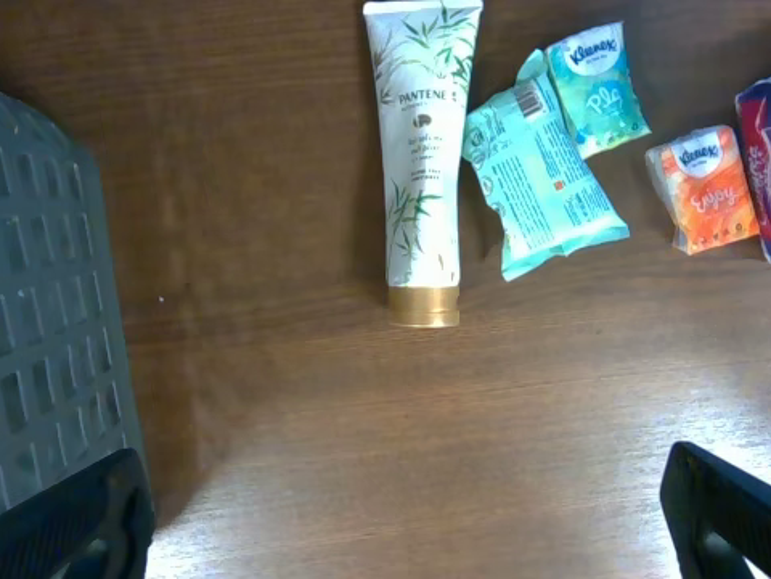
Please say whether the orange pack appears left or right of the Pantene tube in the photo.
right
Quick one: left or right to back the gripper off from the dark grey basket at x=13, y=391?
right
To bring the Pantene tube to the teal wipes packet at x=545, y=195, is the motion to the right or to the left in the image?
right
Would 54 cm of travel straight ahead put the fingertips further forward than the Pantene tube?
Yes
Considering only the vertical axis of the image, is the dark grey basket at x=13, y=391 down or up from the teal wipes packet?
down
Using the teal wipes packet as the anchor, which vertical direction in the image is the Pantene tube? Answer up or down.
up
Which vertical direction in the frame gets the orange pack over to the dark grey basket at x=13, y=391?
down
